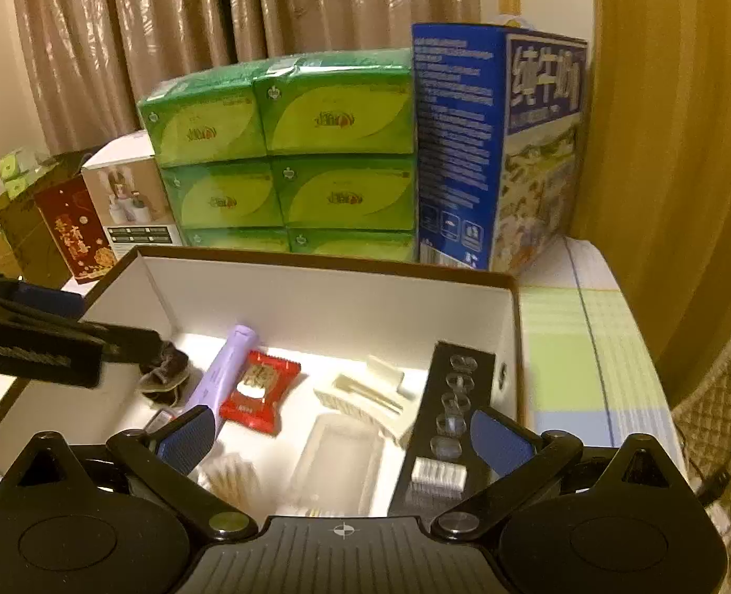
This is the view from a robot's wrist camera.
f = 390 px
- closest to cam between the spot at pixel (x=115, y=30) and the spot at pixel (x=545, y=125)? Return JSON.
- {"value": "spot at pixel (x=545, y=125)"}
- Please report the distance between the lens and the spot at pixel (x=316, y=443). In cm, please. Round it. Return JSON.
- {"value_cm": 29}
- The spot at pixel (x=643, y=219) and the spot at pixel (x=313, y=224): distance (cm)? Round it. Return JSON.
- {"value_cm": 47}
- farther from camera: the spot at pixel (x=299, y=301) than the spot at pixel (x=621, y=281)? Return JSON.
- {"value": false}
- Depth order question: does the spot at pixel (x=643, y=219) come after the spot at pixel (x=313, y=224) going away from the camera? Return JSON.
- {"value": true}
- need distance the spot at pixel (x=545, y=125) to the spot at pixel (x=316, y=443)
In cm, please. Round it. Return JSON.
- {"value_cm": 36}
